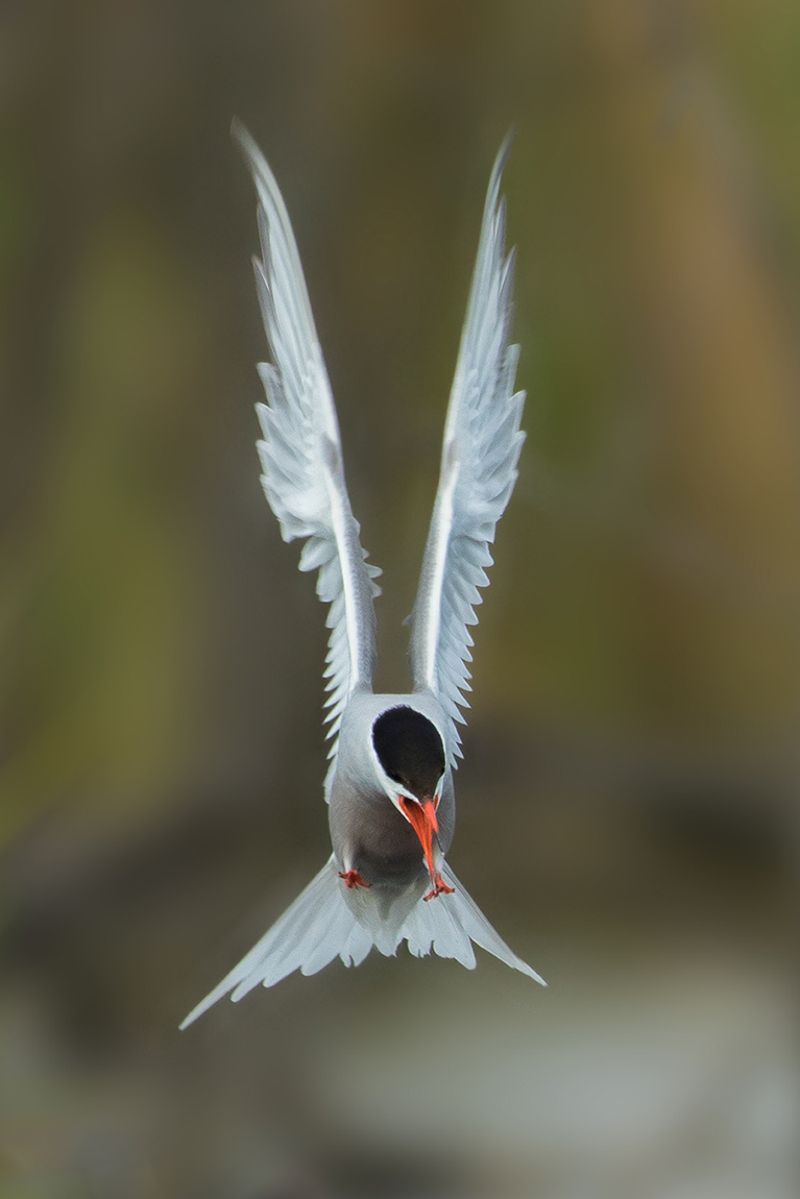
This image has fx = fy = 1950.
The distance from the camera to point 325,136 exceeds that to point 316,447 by 256 millimetres.
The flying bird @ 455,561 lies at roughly 966 millimetres from the camera.
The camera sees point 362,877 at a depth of 889 millimetres.
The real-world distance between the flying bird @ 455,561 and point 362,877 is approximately 171 millimetres.
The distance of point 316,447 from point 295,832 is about 331 millimetres.
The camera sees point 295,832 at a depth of 1204 millimetres.
